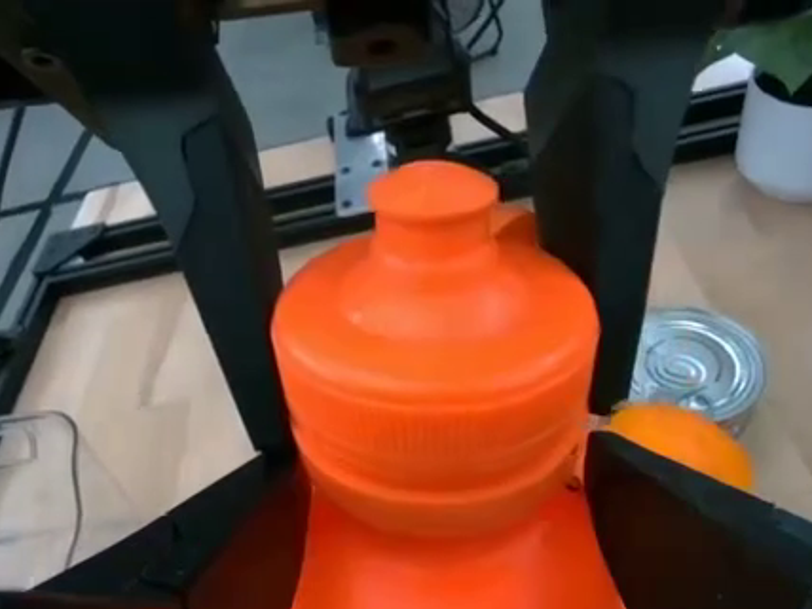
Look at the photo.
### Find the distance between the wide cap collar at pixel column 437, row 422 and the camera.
7.3 centimeters or so.

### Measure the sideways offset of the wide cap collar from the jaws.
For the wide cap collar: 0.4 centimeters to the left.

